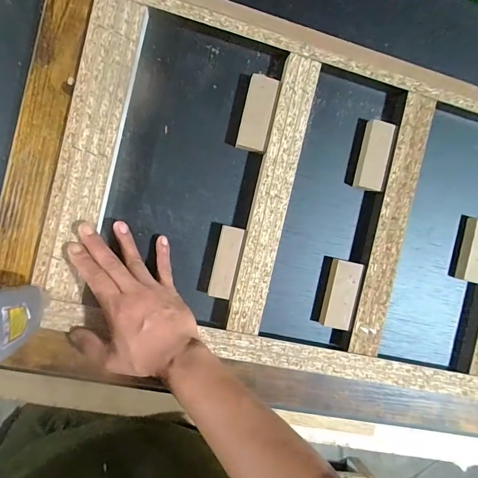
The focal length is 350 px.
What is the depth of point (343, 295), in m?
0.413
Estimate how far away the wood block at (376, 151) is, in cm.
41.7
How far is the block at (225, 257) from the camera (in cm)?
39.7
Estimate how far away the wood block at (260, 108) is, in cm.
39.2
